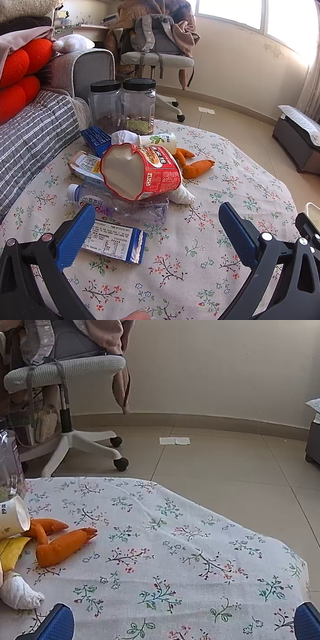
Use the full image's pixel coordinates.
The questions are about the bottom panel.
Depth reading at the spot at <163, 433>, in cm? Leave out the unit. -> 162.3
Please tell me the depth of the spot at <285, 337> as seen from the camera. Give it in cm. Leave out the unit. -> 141.2
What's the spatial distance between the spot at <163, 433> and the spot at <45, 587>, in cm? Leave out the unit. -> 141.0
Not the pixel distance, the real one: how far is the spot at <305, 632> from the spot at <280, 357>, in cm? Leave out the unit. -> 177.7
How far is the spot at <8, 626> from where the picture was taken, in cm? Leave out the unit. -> 22.4
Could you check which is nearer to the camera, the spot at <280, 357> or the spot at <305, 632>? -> spot at <305, 632>
